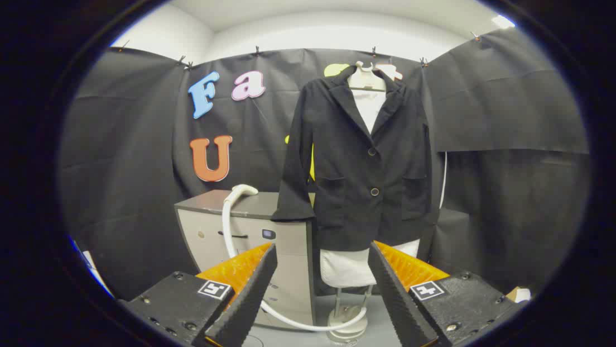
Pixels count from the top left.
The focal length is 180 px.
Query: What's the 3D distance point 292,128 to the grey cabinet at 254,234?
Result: approx. 15.9 inches
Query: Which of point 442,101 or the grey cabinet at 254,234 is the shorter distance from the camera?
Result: the grey cabinet at 254,234
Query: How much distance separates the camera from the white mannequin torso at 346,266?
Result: approx. 18.6 inches
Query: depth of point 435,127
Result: approx. 32.7 inches
